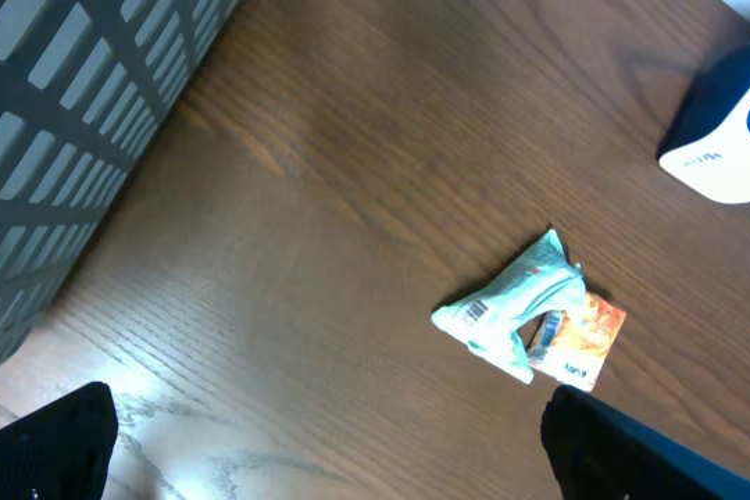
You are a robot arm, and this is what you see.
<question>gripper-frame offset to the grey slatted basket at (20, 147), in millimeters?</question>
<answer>98 mm left, 39 mm up and 73 mm forward</answer>
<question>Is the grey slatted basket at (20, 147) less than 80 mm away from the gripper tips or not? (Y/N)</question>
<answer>N</answer>
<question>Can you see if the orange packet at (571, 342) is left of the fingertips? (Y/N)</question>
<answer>N</answer>
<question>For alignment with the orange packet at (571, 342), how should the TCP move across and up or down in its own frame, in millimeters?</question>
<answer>195 mm right and 150 mm down</answer>
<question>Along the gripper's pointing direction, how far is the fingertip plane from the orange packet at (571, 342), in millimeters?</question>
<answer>218 mm</answer>
